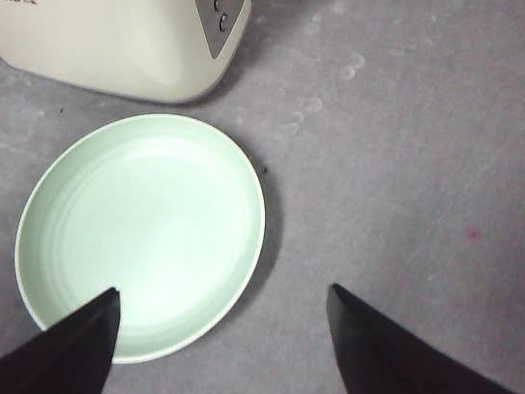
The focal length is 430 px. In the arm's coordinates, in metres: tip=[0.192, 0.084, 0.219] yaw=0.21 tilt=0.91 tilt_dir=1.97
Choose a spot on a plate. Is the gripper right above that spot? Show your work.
Plate: pixel (143, 230)
Where the gripper would land: (291, 383)
Error right in the picture ≈ -0.111 m
Error up in the picture ≈ 0.114 m
Picture right, in the arm's axes = (cos(yaw), sin(yaw)) = (cos(0.21), sin(0.21)) = (0.978, 0.208)
Picture up, in the arm's axes = (-sin(yaw), cos(yaw)) = (-0.208, 0.978)
Move = error right × picture right + error up × picture up = -0.111 × (0.978, 0.208) + 0.114 × (-0.208, 0.978) = (-0.132, 0.088) m
New position = tip + move = (0.192, 0.084) + (-0.132, 0.088) = (0.060, 0.172) m
Distance to move = √((-0.132)² + 0.088²) = 0.159 m
Lined up (within 0.02 m)? 0.159 ≥ 0.02, so no
